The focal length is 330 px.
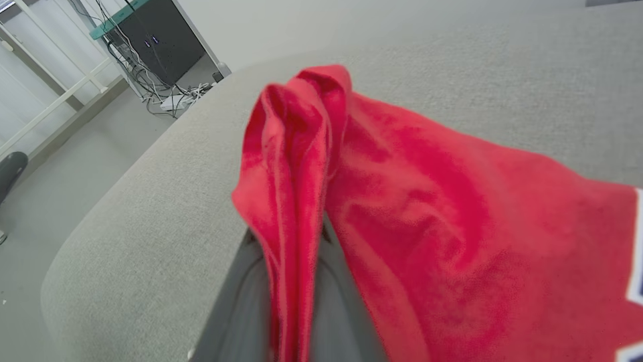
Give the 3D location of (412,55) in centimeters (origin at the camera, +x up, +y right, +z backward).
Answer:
(13.0, 9.3, -34.3)

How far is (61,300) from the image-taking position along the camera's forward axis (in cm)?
30.6

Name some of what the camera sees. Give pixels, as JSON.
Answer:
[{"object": "red cloth", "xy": [435, 205]}]

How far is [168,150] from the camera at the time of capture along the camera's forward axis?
424mm

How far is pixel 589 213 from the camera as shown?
0.16m

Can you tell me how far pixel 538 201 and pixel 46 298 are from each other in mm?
443

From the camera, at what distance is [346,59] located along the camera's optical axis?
400mm

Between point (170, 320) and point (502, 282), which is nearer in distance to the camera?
point (502, 282)

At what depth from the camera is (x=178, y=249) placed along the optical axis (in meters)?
0.27

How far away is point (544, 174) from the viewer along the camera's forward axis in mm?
179

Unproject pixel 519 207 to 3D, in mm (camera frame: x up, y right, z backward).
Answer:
(-13, 97, -169)

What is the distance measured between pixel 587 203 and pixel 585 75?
116 millimetres

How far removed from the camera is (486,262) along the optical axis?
158mm

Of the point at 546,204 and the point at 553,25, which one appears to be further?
the point at 553,25

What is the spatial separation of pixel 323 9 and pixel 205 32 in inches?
18.27

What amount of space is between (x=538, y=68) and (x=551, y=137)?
0.08 metres

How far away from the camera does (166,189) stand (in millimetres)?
351
